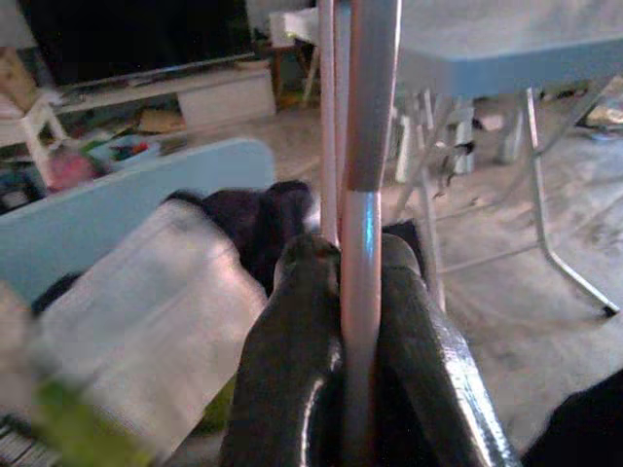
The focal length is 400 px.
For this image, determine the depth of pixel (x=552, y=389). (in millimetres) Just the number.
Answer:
882
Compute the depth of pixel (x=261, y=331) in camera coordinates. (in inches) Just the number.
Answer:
2.5
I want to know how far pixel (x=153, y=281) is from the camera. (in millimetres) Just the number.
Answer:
246
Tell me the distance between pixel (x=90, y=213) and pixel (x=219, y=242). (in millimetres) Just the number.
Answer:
285
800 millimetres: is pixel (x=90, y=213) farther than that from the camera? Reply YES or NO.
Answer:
NO
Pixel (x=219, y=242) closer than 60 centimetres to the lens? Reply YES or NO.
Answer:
YES
